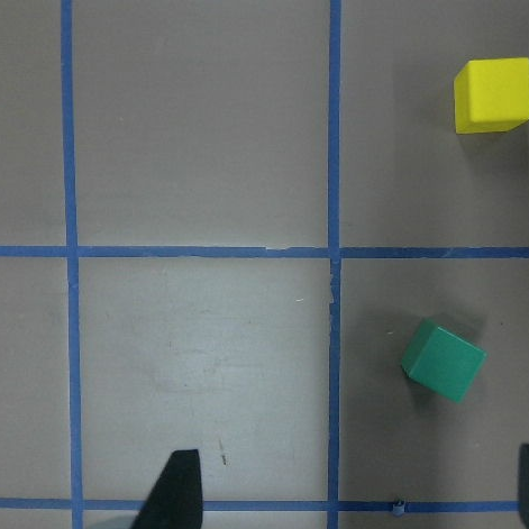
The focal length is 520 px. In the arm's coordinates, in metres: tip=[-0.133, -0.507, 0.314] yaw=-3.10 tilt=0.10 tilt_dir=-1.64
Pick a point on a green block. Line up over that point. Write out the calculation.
Green block: pixel (440, 359)
Where the gripper would land: (328, 329)
Error right in the picture ≈ 0.091 m
Error up in the picture ≈ -0.021 m
Picture right, in the arm's axes = (cos(yaw), sin(yaw)) = (cos(-3.10), sin(-3.10)) = (-0.999, -0.042)
Picture up, in the arm's axes = (-sin(yaw), cos(yaw)) = (0.042, -0.999)
Move = error right × picture right + error up × picture up = 0.091 × (-0.999, -0.042) + (-0.021) × (0.042, -0.999) = (-0.092, 0.017) m
New position = tip + move = (-0.133, -0.507) + (-0.092, 0.017) = (-0.225, -0.490) m
Length of the move = √((-0.092)² + 0.017²) = 0.094 m
Lined up to begin with (within 0.02 m)? 0.094 ≥ 0.02, so no
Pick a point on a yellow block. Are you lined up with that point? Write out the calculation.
Yellow block: pixel (493, 89)
Where the gripper would land: (328, 329)
Error right in the picture ≈ 0.135 m
Error up in the picture ≈ 0.198 m
Picture right, in the arm's axes = (cos(yaw), sin(yaw)) = (cos(-3.10), sin(-3.10)) = (-0.999, -0.042)
Picture up, in the arm's axes = (-sin(yaw), cos(yaw)) = (0.042, -0.999)
Move = error right × picture right + error up × picture up = 0.135 × (-0.999, -0.042) + 0.198 × (0.042, -0.999) = (-0.127, -0.203) m
New position = tip + move = (-0.133, -0.507) + (-0.127, -0.203) = (-0.260, -0.710) m
Length of the move = √((-0.127)² + (-0.203)²) = 0.239 m
Lined up (within 0.02 m)? 0.239 ≥ 0.02, so no
